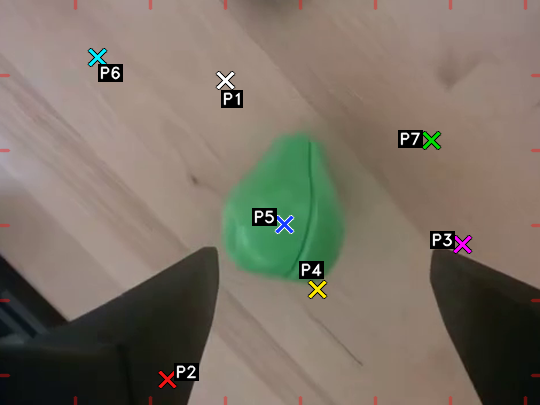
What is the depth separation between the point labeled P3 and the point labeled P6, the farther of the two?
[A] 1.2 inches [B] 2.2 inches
A
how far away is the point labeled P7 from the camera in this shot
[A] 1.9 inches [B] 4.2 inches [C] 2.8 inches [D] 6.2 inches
D
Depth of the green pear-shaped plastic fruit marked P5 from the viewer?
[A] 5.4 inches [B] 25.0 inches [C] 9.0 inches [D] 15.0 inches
A
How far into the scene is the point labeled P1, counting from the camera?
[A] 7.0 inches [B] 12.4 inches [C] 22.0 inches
A
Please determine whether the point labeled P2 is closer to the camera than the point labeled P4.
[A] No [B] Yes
B
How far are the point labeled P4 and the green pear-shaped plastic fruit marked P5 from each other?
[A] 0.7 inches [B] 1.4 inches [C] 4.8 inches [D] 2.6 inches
D
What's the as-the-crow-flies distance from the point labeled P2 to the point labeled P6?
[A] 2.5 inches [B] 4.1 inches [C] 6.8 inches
C
